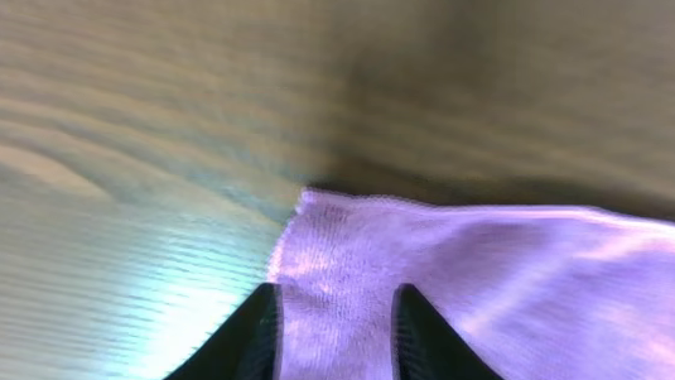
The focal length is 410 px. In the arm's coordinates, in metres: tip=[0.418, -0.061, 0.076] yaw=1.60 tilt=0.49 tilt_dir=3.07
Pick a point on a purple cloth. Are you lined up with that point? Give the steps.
Purple cloth: pixel (581, 292)
Where the gripper would land: (321, 243)
Error right in the image ≈ 0.115 m
Error up in the image ≈ -0.022 m
Image right, in the arm's axes = (cos(yaw), sin(yaw)) = (cos(1.60), sin(1.60)) = (-0.029, 1.000)
Image up, in the arm's axes = (-sin(yaw), cos(yaw)) = (-1.000, -0.029)
Move = error right · image right + error up · image up = 0.115 · (-0.029, 1.000) + (-0.022) · (-1.000, -0.029) = (0.019, 0.116) m
Target = tip + move = (0.418, -0.061) + (0.019, 0.116) = (0.437, 0.055) m
Length of the move = √(0.019² + 0.116²) = 0.118 m
Lined up (within 0.02 m)? 0.118 ≥ 0.02, so no
